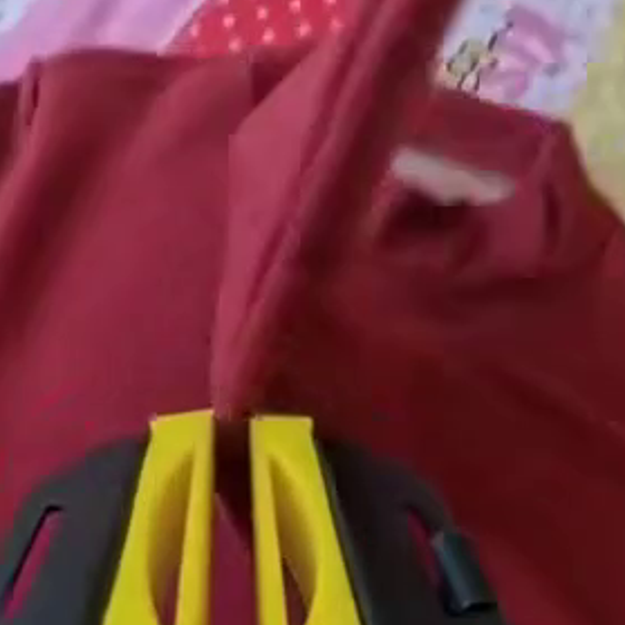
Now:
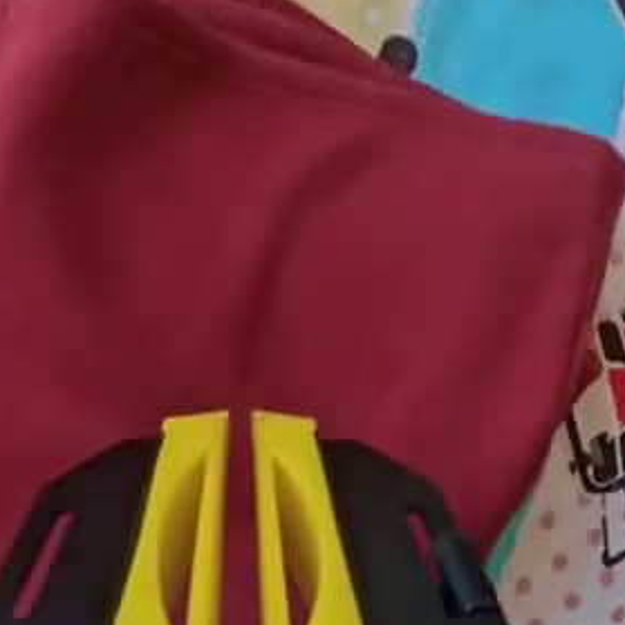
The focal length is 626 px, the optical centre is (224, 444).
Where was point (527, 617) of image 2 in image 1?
out of view
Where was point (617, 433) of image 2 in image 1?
out of view
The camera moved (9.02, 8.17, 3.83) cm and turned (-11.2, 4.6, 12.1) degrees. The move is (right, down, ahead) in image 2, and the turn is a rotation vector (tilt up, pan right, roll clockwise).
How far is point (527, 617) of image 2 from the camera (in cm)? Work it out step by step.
In image 1: out of view, so can't triangulate
Estimated depth ≈ 23.1 cm
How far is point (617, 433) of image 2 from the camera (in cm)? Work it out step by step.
In image 1: out of view, so can't triangulate
Estimated depth ≈ 22.6 cm
